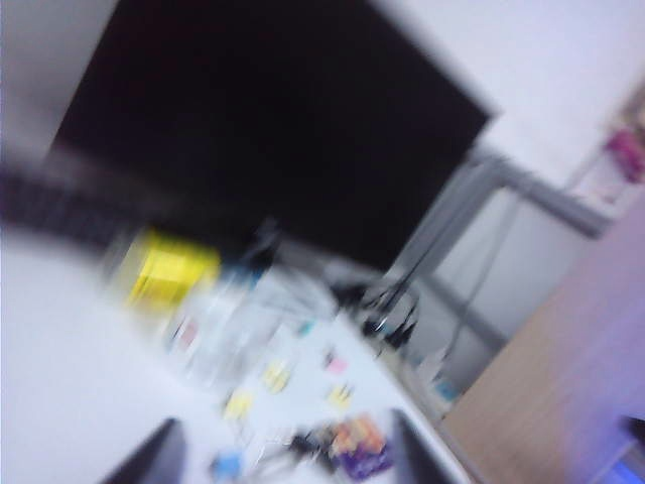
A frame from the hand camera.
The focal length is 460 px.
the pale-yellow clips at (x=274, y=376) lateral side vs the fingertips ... Left
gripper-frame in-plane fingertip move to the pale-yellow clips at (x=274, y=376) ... Left 5.8 centimeters / down 30.7 centimeters
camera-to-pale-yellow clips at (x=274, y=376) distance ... 52.2 centimeters
